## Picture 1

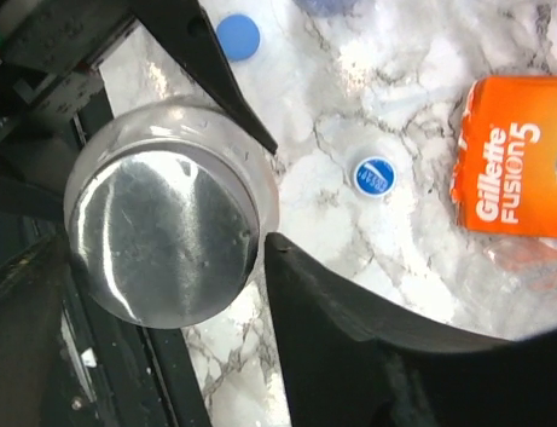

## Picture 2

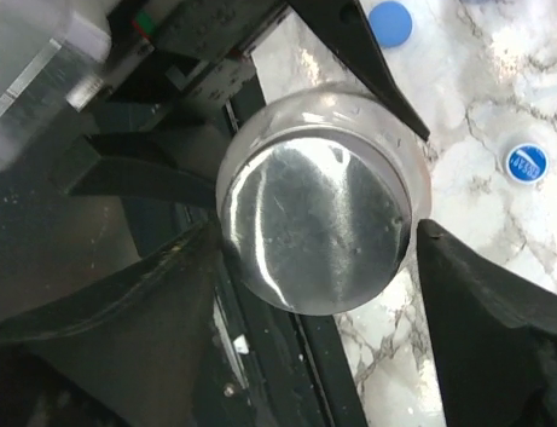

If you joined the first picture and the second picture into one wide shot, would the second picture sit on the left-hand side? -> yes
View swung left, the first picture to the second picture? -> yes
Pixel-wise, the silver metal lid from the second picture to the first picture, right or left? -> left
